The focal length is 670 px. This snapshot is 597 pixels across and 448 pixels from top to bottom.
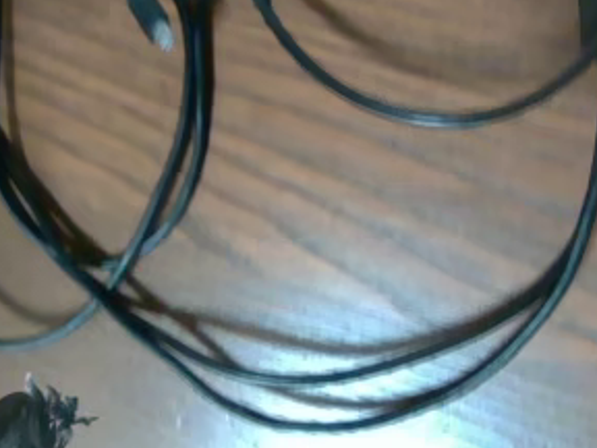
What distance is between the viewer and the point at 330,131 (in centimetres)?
24.5

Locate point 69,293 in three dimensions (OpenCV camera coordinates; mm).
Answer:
(-99, 30, 296)

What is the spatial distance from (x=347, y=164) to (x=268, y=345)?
0.076 metres

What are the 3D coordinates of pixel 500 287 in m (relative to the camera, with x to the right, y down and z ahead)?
(0.069, 0.021, 0.226)

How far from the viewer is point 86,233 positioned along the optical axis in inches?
11.42

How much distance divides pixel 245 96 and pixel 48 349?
0.479 feet

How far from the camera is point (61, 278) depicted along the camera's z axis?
0.975 ft

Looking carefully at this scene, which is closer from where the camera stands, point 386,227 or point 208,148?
point 386,227

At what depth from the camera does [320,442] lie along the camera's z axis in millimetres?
256

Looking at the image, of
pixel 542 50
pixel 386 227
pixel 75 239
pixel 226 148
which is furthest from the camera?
pixel 75 239

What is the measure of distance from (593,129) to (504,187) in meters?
0.033

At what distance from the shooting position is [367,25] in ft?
0.777

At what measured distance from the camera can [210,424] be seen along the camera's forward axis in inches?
10.80

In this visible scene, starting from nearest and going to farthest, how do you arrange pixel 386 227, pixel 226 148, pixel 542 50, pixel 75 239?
1. pixel 542 50
2. pixel 386 227
3. pixel 226 148
4. pixel 75 239

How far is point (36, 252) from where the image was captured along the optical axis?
0.301 metres

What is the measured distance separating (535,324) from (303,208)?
0.299 ft

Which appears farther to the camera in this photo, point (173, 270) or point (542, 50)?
point (173, 270)

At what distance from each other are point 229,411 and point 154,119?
121mm

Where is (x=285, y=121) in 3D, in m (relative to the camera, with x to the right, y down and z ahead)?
(-0.005, -0.038, 0.251)

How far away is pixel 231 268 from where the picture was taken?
26.5cm

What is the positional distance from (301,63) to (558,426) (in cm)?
15.4

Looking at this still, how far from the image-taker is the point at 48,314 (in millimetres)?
302

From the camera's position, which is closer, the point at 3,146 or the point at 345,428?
the point at 345,428
